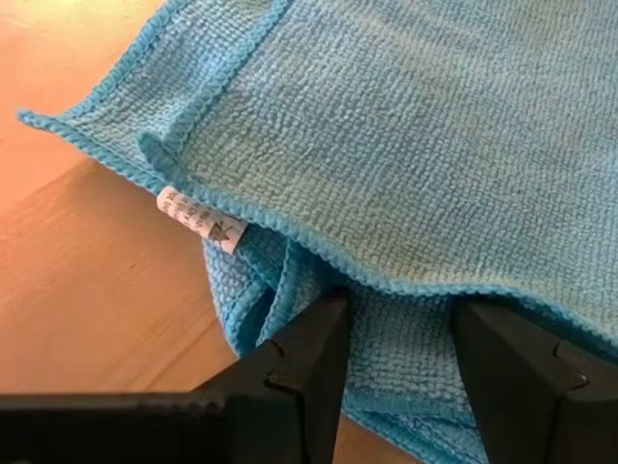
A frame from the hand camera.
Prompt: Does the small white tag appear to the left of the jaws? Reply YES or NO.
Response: YES

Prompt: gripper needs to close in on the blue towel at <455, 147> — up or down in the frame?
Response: up

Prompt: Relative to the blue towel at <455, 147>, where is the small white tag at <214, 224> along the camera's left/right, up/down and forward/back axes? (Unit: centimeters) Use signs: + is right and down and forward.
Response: [-6.6, 2.4, -1.8]

